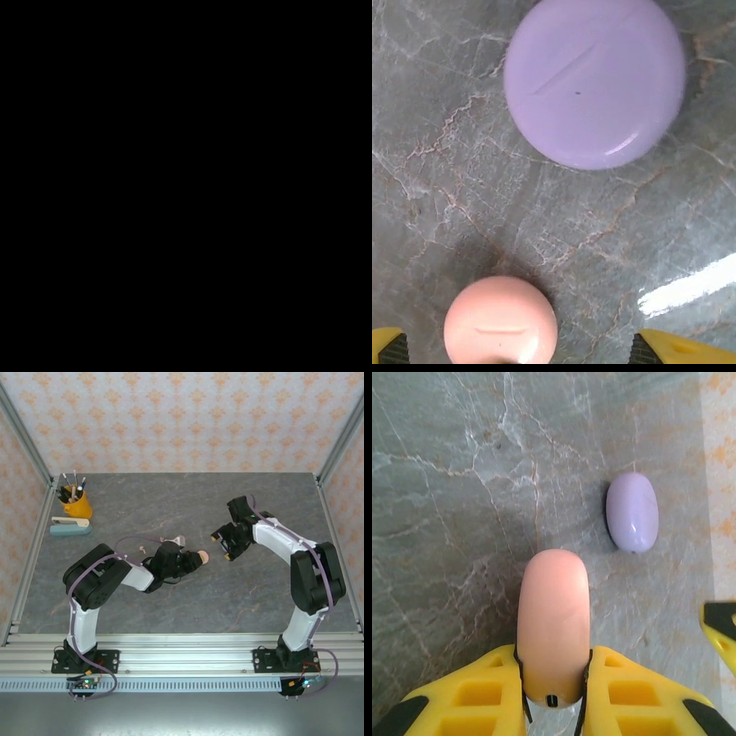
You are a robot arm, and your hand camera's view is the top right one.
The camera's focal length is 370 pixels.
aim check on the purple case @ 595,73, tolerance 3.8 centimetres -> no
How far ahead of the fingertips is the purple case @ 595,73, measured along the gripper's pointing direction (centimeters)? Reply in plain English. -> Close to 2.8 centimetres.
